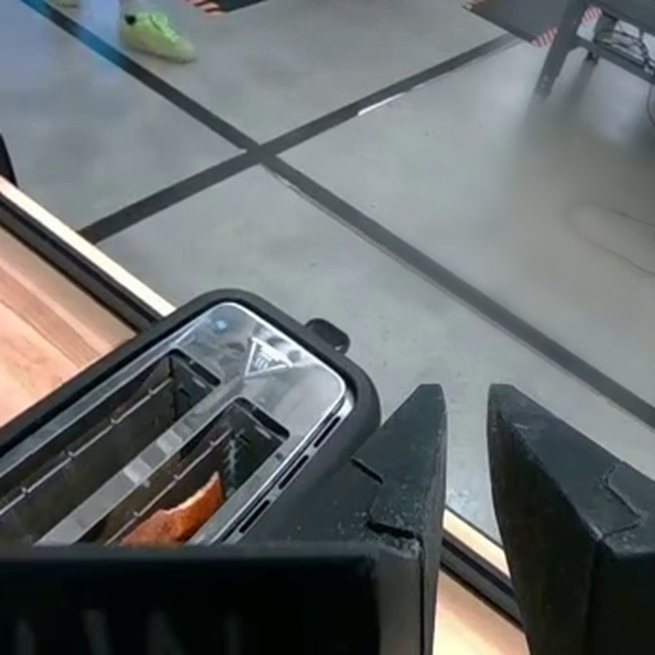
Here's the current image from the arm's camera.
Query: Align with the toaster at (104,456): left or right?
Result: Looks like left.
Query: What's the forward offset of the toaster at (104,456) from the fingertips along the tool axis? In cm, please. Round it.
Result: About 16 cm along the axis.
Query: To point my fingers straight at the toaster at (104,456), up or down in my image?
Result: The answer is down.
